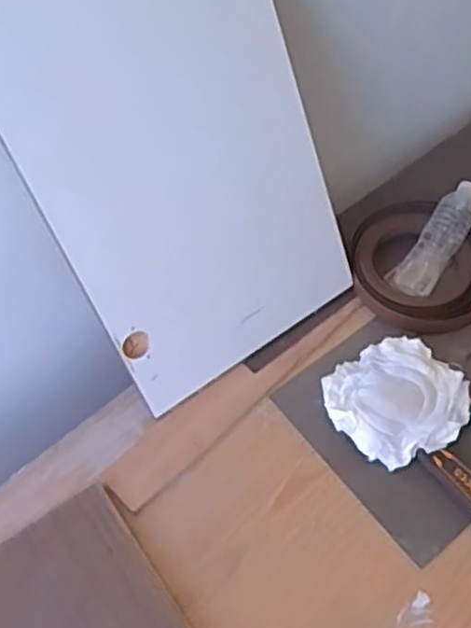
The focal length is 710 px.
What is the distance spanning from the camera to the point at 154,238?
835 mm

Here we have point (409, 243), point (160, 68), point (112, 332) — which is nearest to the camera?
point (160, 68)

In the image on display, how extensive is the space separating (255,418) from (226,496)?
108 millimetres

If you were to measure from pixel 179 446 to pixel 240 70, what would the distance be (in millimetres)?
461

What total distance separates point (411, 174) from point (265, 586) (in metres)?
0.701

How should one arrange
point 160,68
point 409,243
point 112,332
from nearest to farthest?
point 160,68 → point 112,332 → point 409,243

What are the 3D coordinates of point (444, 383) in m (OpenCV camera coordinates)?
(0.265, 0.087, 0.895)

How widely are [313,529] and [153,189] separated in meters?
0.436

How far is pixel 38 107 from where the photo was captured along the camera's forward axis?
2.342ft

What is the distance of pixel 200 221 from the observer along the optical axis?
0.855 m

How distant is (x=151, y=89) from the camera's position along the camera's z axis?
764 millimetres

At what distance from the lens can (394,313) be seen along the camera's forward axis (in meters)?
0.993

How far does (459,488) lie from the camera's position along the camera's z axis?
825mm

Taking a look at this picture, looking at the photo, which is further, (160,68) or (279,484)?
(279,484)

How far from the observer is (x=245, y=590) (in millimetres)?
805

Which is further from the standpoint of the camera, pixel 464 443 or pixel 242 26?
pixel 464 443

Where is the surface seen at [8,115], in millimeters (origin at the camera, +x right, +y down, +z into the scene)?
(-220, -194, 700)

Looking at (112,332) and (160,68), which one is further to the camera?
(112,332)

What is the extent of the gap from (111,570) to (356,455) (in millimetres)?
316

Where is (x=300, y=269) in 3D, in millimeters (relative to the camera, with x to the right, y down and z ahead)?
(88, -60, 949)

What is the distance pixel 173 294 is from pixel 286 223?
172mm

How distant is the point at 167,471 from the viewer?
89.1 centimetres

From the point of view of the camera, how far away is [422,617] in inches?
30.06
